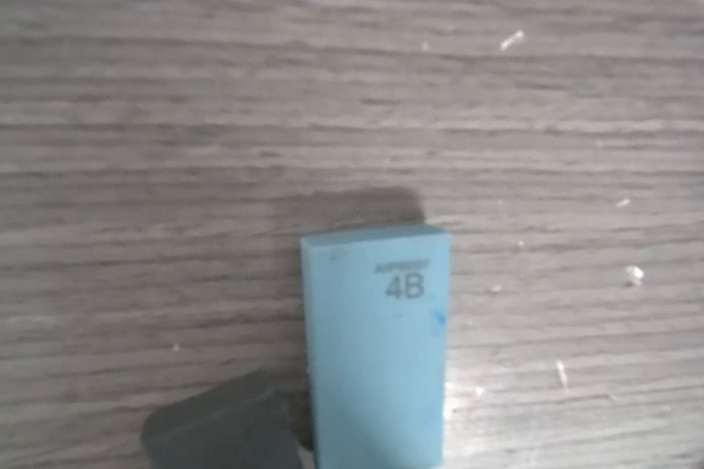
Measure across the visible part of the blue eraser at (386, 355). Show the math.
Real span ~ 2.5 cm
Opposite edges: (309, 360), (445, 352)
Span in the image = sqrt((445 - 309)**2 + (360 - 352)**2) = 136 px
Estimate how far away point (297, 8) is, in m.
0.073
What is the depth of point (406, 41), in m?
0.077
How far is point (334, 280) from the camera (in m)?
0.076
